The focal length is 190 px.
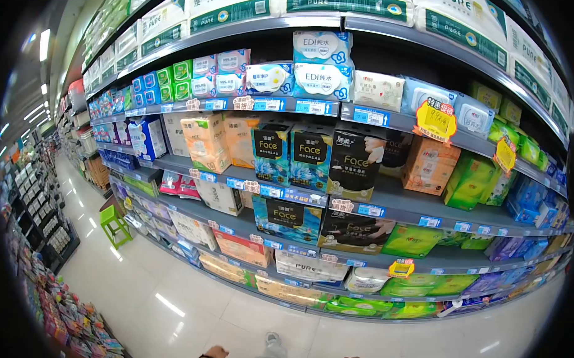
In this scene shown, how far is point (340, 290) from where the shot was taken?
1113 mm

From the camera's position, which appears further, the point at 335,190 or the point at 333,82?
the point at 335,190

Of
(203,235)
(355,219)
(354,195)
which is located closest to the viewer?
(354,195)

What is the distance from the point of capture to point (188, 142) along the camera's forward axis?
749 millimetres

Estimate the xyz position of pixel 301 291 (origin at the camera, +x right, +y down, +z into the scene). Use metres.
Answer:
(0.105, 0.839, 1.242)

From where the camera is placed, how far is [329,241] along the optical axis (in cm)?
85.4

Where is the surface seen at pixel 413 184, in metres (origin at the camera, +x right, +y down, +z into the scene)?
(0.527, 0.024, 0.671)

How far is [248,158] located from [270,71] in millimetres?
408

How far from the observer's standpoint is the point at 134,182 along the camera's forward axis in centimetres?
135.6

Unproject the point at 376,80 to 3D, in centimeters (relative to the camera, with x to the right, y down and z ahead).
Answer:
(23.7, -26.3, 41.9)

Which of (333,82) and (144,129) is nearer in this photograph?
(333,82)

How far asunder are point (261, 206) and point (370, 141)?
55.8cm

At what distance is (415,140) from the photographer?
0.625 m

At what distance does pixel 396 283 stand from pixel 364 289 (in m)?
0.210

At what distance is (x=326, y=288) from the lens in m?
1.154

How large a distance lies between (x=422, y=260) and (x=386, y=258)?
0.230 m

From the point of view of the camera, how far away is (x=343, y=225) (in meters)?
0.779

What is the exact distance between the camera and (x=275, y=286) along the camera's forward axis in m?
1.295

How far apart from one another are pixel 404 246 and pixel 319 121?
71.6 centimetres

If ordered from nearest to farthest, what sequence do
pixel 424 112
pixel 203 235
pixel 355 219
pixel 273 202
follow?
1. pixel 424 112
2. pixel 355 219
3. pixel 273 202
4. pixel 203 235

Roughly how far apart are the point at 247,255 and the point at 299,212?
0.629m

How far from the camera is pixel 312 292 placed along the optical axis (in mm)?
1211

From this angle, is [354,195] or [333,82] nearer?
[333,82]
